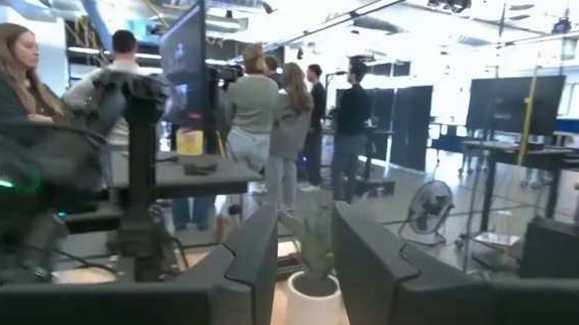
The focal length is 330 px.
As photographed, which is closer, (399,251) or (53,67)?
(399,251)

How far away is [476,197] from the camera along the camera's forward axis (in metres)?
3.202

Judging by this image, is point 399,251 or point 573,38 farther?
point 573,38

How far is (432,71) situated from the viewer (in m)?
4.717

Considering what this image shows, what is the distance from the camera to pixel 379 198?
182.99 inches

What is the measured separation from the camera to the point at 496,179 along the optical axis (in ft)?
9.619

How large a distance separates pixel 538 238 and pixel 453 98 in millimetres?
2990

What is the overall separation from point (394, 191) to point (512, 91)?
266.6cm

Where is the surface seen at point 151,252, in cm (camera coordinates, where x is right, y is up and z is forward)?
(-25.7, -16.8, 59.2)

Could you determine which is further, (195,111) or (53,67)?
(53,67)

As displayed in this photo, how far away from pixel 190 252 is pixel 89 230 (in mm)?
309

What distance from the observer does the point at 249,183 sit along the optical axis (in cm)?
108.5

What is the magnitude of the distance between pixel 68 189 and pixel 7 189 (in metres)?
0.066

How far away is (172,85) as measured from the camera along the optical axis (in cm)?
122.3

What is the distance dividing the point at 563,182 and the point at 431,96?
2340 millimetres

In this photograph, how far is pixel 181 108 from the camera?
113.0 centimetres

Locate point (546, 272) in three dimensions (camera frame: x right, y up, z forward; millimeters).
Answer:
(1581, -676, 2062)

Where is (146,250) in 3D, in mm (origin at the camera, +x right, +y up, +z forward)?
(-265, -163, 588)

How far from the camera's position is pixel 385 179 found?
4.826 meters

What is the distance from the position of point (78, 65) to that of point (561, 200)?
5.868 m

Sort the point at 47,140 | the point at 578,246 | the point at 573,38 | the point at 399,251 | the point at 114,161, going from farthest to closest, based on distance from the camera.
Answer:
the point at 573,38 → the point at 578,246 → the point at 114,161 → the point at 47,140 → the point at 399,251

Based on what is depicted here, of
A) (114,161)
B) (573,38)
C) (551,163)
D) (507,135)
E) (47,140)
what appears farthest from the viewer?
(573,38)

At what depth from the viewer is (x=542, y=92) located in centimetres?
221.4
